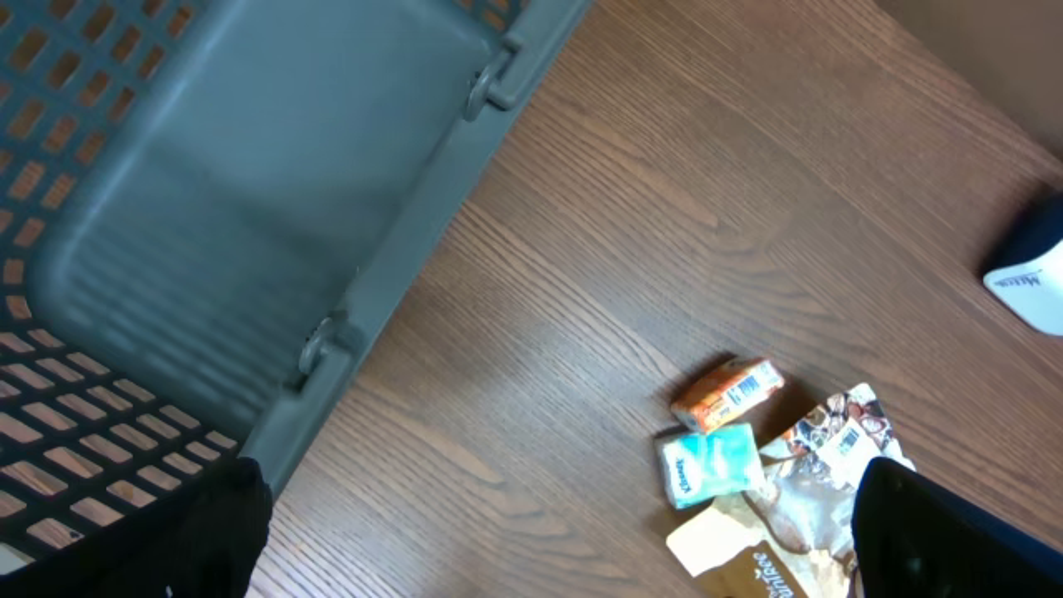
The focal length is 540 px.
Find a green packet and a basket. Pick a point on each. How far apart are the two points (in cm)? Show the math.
Green packet: at (710, 462), depth ≈ 42.5 cm
Basket: at (253, 140), depth ≈ 40.7 cm
Difference across the image ≈ 43.2 cm
Depth difference = 42.5 - 40.7 = 1.8 cm
Total distance = sqrt(difference across the image^2 + depth difference^2) = sqrt(43.2^2 + 1.8^2) = 43.2 cm
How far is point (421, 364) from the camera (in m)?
0.437
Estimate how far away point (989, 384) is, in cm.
48.1
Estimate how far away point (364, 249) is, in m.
0.412
